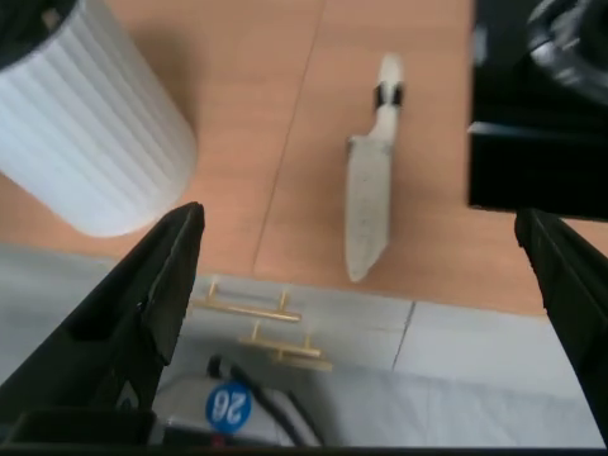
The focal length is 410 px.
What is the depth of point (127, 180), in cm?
37.3
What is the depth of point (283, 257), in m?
0.414
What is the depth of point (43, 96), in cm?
27.7
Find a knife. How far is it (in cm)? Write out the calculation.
Location: (370, 202)
Endpoints: (347, 165), (390, 169)
Size in pixels = sqrt((390 - 347)^2 + (169 - 165)^2) = 43 px
Actual size ≈ 4.6 cm
Depth = focal length * actual size / size in pixels = 410 * 4.6 / 43 = 43.9 cm
